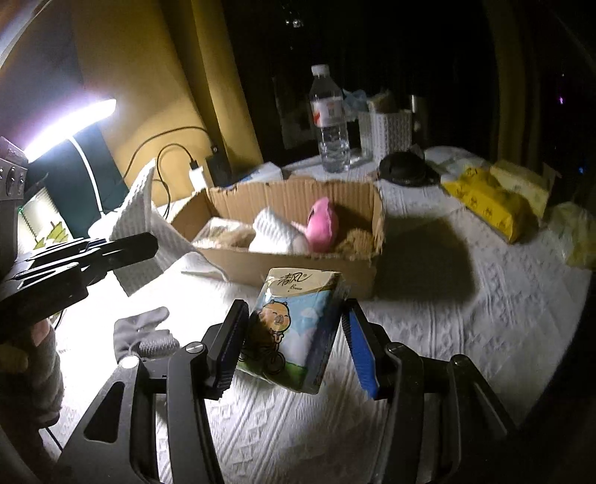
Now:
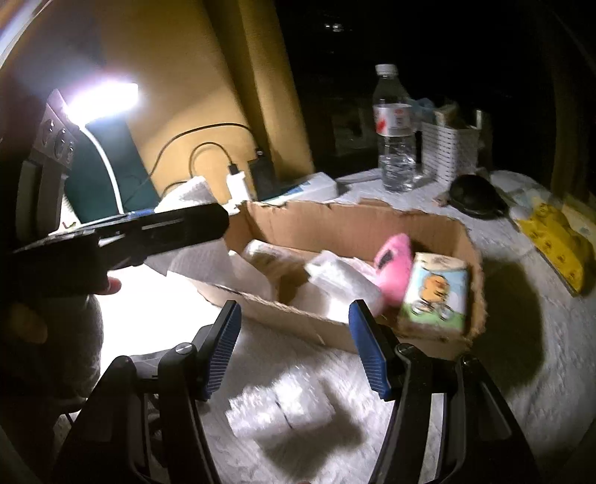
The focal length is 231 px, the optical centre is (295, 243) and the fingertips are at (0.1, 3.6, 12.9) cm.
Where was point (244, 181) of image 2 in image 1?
[203, 174]
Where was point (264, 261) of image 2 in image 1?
[219, 232]
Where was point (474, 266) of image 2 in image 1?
[378, 212]
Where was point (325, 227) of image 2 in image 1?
[267, 202]
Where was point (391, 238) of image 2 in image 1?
[316, 202]
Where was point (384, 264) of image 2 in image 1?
[309, 220]
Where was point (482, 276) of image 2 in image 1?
[383, 218]
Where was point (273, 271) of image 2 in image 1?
[227, 240]
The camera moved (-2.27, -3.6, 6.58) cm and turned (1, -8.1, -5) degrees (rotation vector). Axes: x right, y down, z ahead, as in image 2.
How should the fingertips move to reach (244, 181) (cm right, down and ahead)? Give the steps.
In image 1: (203, 174)
Lens distortion: small
Corrected for the turn = (203, 174) rotated by (-1, 8.1, 5) degrees = (245, 175)
Shift in y = 175 - 181 = -6 px, too small to triangulate
Depth ~ 33.7 cm
Right of the camera ~ -7.7 cm
Down from the camera ~ -9.5 cm
Offset = (right, down, depth) - fingertips = (-7.7, -9.5, 33.7) - (0.1, 3.6, 12.9) = (-7.8, -13.1, 20.8) cm
Between the fingers? no
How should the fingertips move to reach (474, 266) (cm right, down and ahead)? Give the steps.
In image 1: (378, 212)
Lens distortion: too large to triangulate
Depth ~ 13.8 cm
Right of the camera ~ 13.9 cm
Down from the camera ~ 1.8 cm
Offset = (right, down, depth) - fingertips = (13.9, 1.8, 13.8) - (0.1, 3.6, 12.9) = (13.8, -1.8, 0.9) cm
Between the fingers? no
